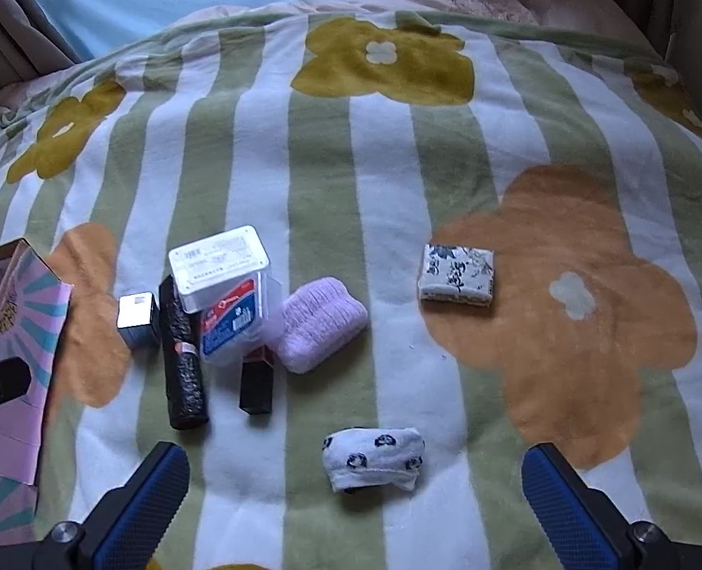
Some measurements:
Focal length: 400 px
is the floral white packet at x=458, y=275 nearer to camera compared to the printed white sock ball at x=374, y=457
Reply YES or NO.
NO
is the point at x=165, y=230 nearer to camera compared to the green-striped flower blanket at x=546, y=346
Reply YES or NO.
NO
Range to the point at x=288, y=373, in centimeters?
around 30.6 cm
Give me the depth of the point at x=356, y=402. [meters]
around 0.287 m
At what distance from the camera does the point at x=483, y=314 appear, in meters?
around 0.310 m
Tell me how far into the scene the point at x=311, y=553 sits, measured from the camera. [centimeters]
around 21.5 cm
